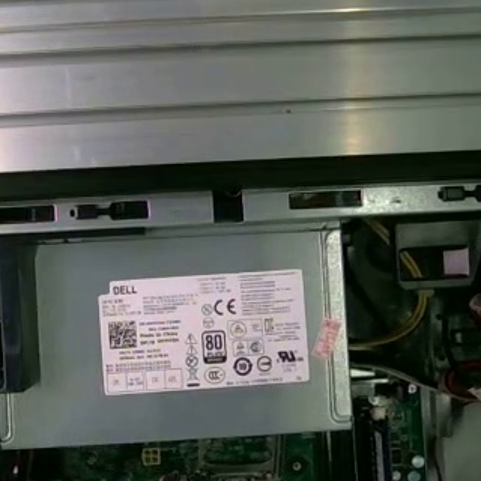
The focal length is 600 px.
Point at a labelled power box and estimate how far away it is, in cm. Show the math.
Position in the image: (185, 341)
Opposite edges: (39, 345), (321, 329)
Apparent span = √((321 − 39)² + (345 − 329)²) = 282 px
Physical span ≈ 10.6 cm
Depth = focal length × physical span ÷ apparent span = 600 × 10.6 ÷ 282 = 22.6 cm
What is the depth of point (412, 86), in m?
0.392
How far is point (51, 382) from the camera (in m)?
0.221
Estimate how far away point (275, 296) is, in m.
0.224
